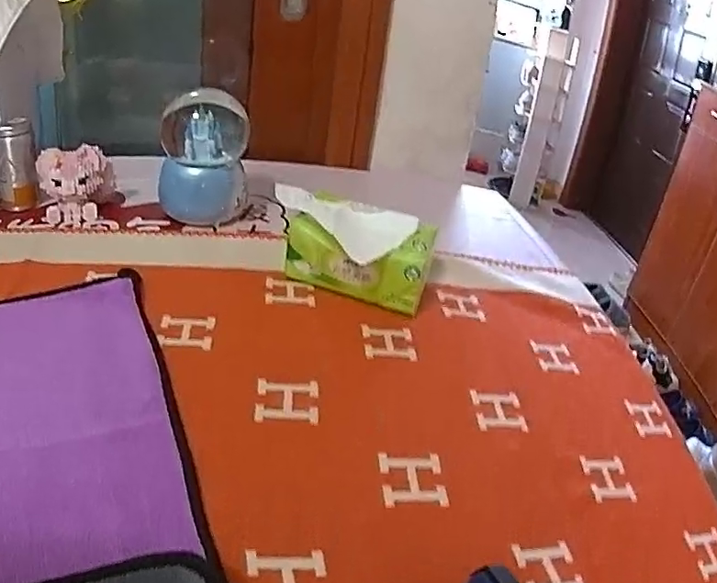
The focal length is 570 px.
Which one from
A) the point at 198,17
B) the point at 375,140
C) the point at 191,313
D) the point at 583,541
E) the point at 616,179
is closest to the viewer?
the point at 583,541

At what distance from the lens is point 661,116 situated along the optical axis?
267.8cm

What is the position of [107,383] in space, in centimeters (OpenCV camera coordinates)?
(-18.1, 6.4, 37.5)

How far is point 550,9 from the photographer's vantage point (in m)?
3.12

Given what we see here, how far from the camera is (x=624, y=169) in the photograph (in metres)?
3.01

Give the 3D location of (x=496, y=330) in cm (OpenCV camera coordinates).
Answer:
(13.7, 3.4, 54.7)

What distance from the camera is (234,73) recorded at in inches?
31.52

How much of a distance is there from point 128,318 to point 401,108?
0.56m

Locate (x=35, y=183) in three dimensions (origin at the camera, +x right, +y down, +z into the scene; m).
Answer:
(-0.386, -0.151, 0.605)

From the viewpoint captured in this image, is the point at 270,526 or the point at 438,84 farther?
the point at 438,84

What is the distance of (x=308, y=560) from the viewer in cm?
29.8

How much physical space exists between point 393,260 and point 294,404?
0.17 meters

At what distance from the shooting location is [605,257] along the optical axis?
9.349ft

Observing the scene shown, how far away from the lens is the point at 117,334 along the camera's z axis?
42.1 cm

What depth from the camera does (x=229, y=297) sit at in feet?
1.66

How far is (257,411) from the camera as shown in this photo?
15.37 inches

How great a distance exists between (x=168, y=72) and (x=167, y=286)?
46.3cm

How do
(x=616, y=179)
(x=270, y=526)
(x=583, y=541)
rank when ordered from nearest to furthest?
(x=270, y=526) < (x=583, y=541) < (x=616, y=179)

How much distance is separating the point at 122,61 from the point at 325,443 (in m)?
0.69

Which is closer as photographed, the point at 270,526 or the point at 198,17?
the point at 270,526

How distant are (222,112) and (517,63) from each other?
2952 millimetres

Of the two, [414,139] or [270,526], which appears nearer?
[270,526]

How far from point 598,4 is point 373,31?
287.3cm
